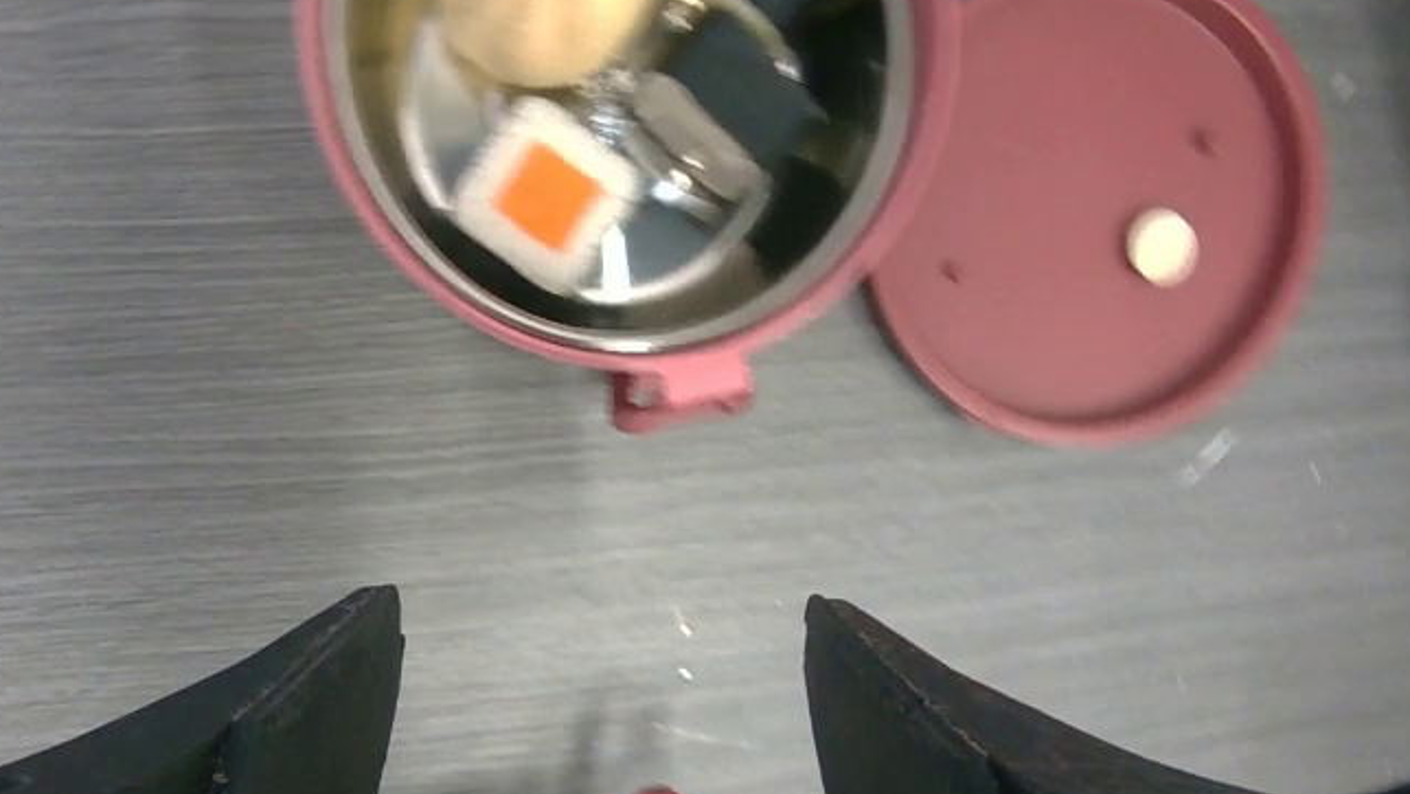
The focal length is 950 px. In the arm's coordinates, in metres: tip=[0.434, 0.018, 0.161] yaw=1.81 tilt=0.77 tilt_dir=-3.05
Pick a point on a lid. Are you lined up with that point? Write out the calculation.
Lid: at (1090, 275)
Going straight down, the gripper lands at: (542, 508)
Gap right in the picture ≈ 0.171 m
Gap up in the picture ≈ 0.071 m
Picture right, in the arm's axes = (cos(yaw), sin(yaw)) = (cos(1.81), sin(1.81)) = (-0.237, 0.972)
Picture up, in the arm's axes = (-sin(yaw), cos(yaw)) = (-0.972, -0.237)
Move = gap right · picture right + gap up · picture up = 0.171 · (-0.237, 0.972) + 0.071 · (-0.972, -0.237) = (-0.110, 0.149) m
New position = tip + move = (0.434, 0.018) + (-0.110, 0.149) = (0.324, 0.167) m
Length of the move = √((-0.110)² + 0.149²) = 0.185 m
Lined up (within 0.02 m)? 0.185 ≥ 0.02, so no
